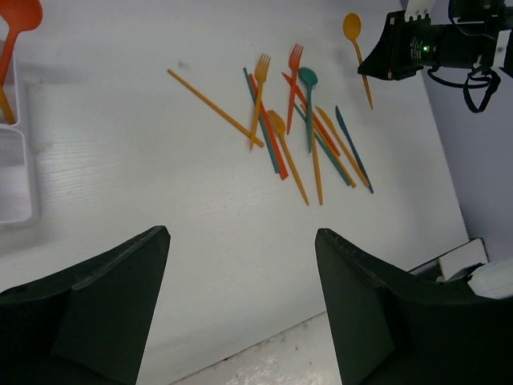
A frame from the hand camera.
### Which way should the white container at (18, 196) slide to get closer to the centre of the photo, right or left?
Right.

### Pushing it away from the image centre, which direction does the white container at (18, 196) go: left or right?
Left.

